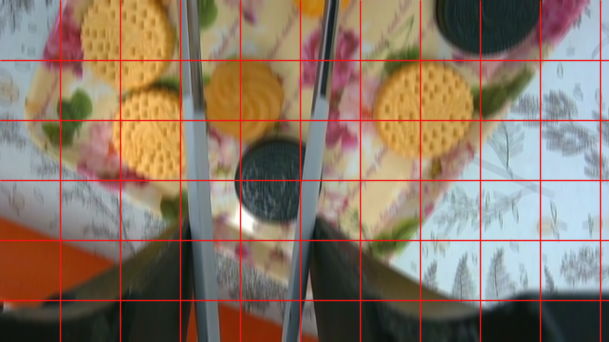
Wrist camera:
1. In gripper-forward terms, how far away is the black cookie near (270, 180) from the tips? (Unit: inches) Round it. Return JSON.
{"answer_in": 2}
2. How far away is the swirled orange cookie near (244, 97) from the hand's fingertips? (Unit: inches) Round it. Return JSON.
{"answer_in": 3}
